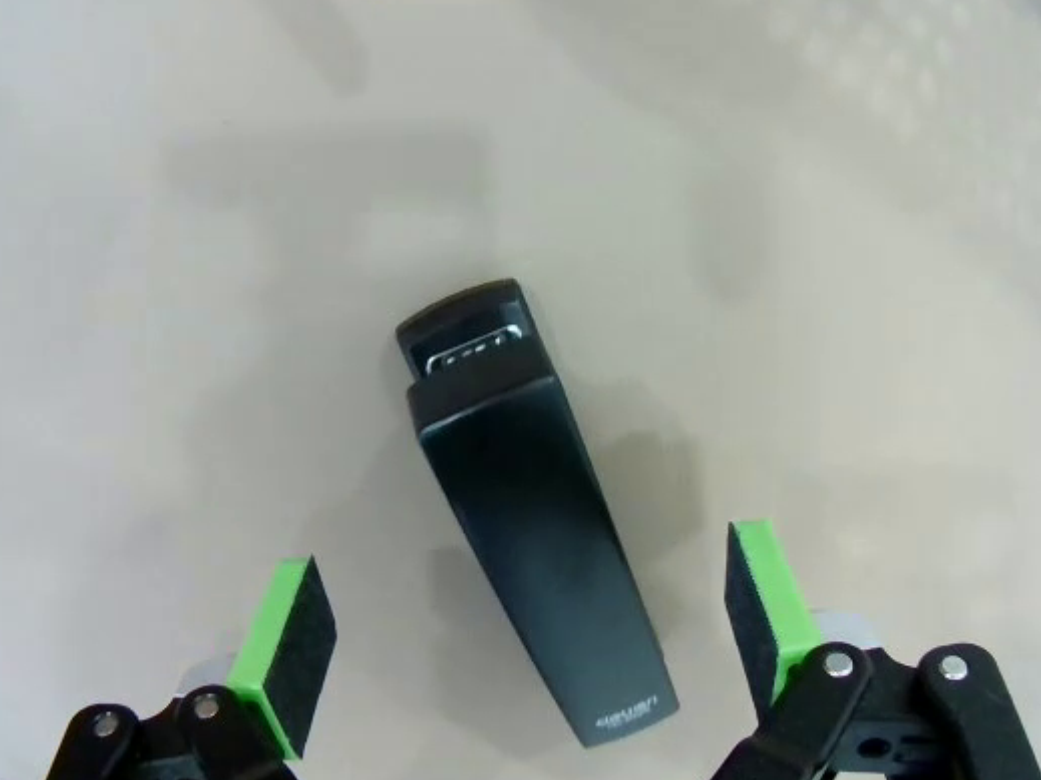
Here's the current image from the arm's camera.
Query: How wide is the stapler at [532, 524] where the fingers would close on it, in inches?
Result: About 1.0 in
